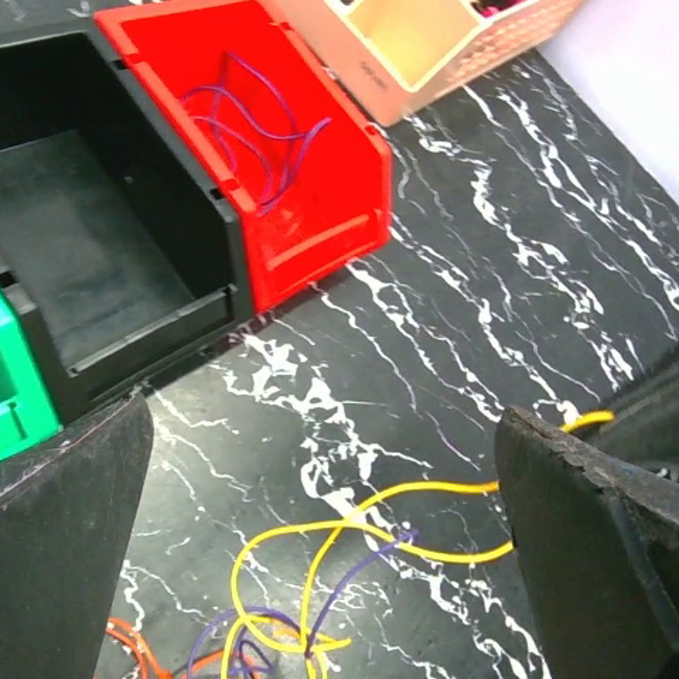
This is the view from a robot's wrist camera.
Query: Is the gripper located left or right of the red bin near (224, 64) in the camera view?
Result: Right.
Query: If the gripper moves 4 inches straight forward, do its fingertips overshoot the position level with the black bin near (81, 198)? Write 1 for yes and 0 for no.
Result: 0
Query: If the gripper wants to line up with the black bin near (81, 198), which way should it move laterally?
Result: Left.
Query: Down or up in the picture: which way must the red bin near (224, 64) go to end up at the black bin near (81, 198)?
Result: Down.
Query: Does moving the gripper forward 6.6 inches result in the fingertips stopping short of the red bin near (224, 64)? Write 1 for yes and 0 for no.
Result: 1
